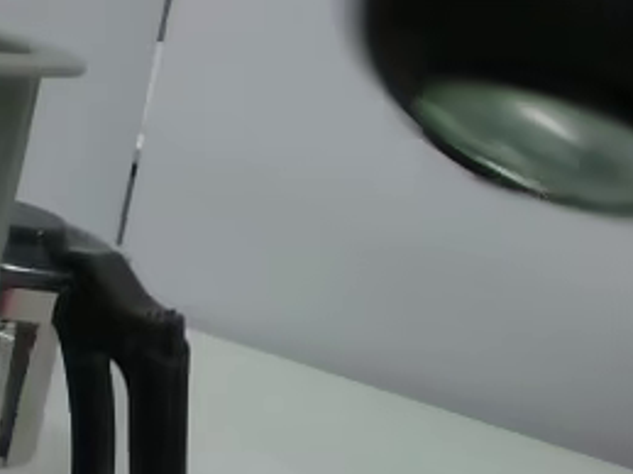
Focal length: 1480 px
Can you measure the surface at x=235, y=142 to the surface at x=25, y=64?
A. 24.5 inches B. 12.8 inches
A.
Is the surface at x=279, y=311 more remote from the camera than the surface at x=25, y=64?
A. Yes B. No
A.
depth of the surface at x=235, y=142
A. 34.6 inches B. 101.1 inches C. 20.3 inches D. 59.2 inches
A.
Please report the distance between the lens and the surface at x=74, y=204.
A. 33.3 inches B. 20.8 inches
A.
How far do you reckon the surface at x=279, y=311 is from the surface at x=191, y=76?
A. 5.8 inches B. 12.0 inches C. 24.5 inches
A.
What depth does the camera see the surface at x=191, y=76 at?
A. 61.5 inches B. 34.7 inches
B.
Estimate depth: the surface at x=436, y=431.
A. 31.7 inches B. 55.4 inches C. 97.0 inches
A.
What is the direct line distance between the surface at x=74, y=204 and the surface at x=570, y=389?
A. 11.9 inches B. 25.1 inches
A.
